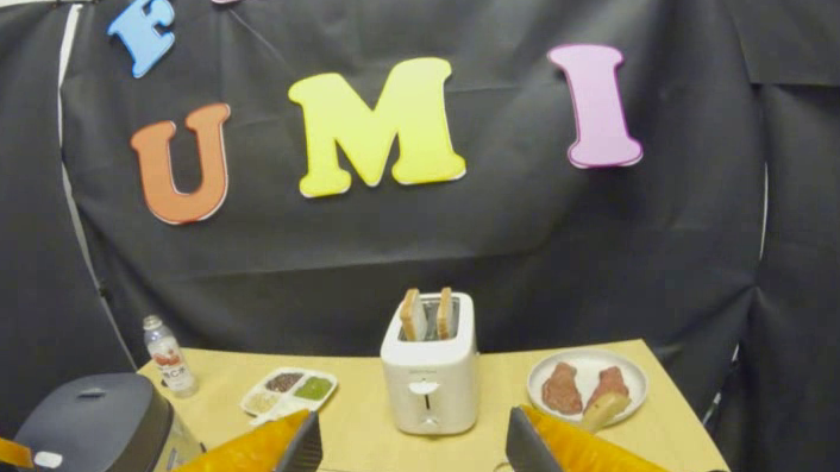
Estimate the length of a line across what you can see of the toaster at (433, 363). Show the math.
Real size ≈ 12.5 cm
Opposite edges: (382, 363), (476, 363)
Size in the image = 476 − 382 = 94 px
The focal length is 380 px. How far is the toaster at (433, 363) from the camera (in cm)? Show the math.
Depth = focal length × real size ÷ size in the image = 380 × 12.5 ÷ 94 = 50.5 cm
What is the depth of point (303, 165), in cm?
79.4
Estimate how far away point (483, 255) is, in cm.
79.5
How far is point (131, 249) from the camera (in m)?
0.868
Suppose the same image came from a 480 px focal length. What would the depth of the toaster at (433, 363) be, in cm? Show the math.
Depth = focal length × real size ÷ size in the image = 480 × 12.5 ÷ 94 = 63.8 cm
